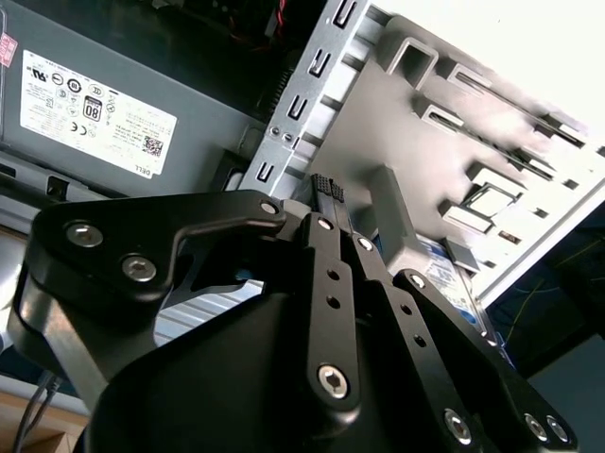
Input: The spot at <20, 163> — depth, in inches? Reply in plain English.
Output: 8.1 in from the camera.
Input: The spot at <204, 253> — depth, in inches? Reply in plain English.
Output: 3.9 in from the camera.
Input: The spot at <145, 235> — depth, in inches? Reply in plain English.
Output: 3.2 in from the camera.
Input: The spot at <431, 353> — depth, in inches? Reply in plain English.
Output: 3.3 in from the camera.
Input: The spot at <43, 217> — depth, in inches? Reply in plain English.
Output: 2.8 in from the camera.
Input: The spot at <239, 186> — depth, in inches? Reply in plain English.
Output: 7.9 in from the camera.
